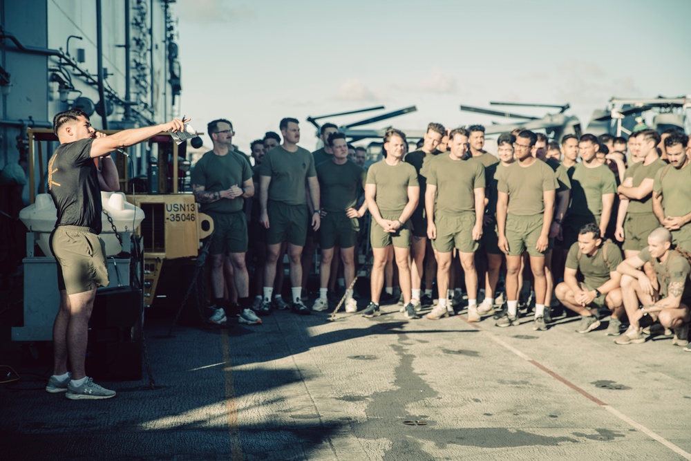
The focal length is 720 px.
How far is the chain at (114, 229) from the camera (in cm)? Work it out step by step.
Edges: (103, 208), (122, 245)
Real span ~ 37.0 cm
Span in pixels = sqrt((122 - 103)**2 + (245 - 208)**2) = 42 px
Depth = focal length * real span / span in pixels = 720 * 37.0 / 42 = 634.3 cm
